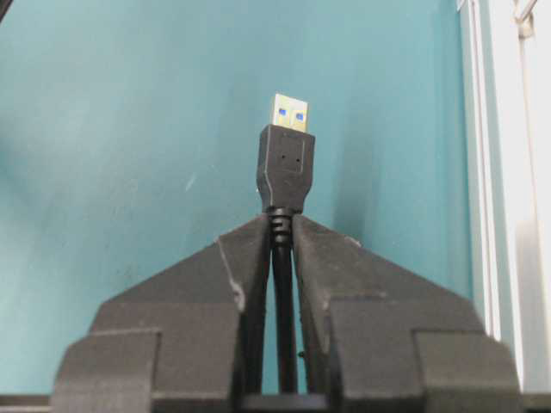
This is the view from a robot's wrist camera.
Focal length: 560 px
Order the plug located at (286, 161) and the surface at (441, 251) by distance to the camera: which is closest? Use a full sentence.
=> Of the plug located at (286, 161) and the surface at (441, 251), the lower depth value goes to the plug located at (286, 161).
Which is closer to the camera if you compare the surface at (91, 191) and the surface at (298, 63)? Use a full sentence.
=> Weighing the surface at (91, 191) against the surface at (298, 63) for camera distance, the nearer is the surface at (91, 191).
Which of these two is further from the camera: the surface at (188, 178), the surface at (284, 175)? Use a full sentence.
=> Comparing the surface at (188, 178) with the surface at (284, 175), the object at greater depth is the surface at (188, 178).
